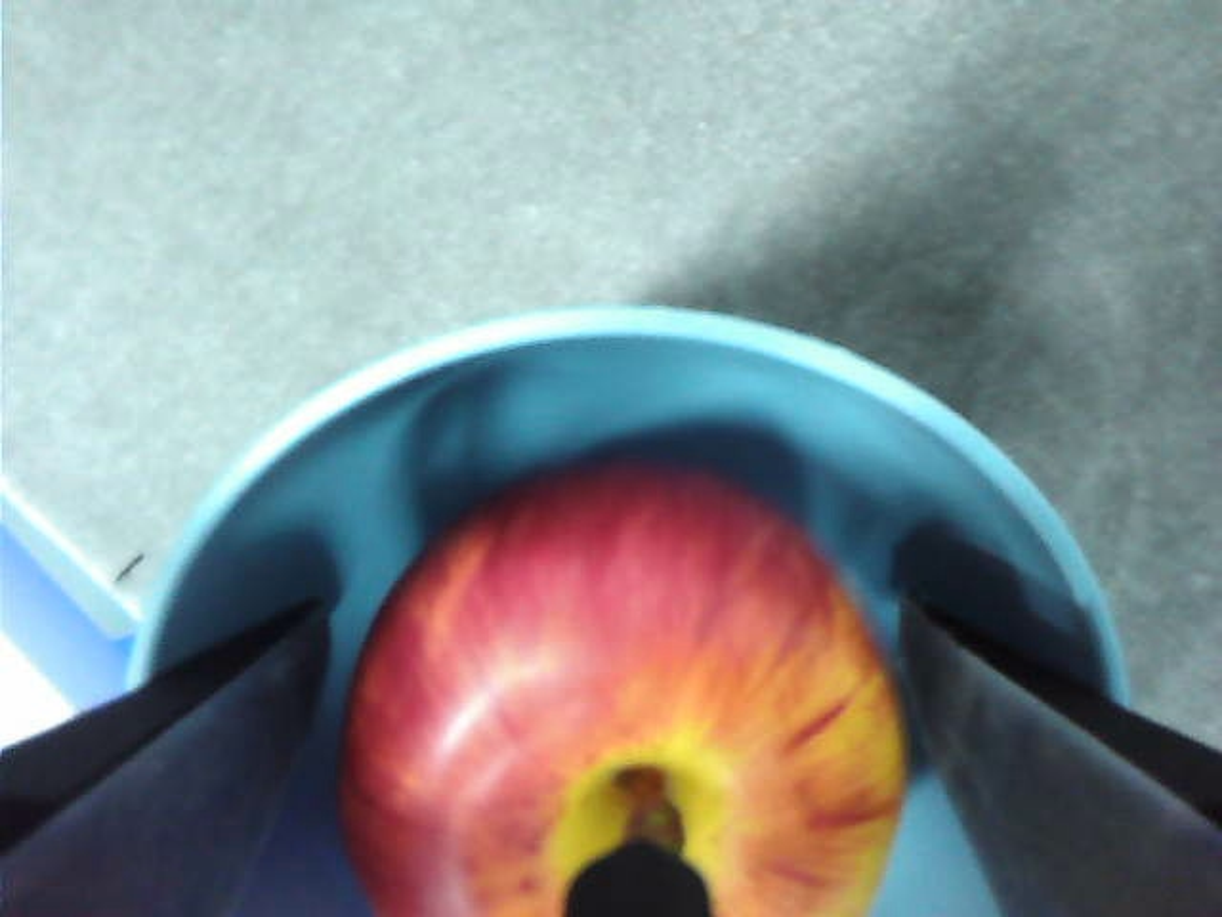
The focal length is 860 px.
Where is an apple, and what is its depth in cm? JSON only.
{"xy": [625, 654], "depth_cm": 9.1}
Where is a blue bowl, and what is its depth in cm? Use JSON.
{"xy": [337, 497], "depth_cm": 12.1}
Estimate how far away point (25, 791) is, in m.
0.075
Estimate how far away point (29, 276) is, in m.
0.164
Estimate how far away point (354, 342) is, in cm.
15.8
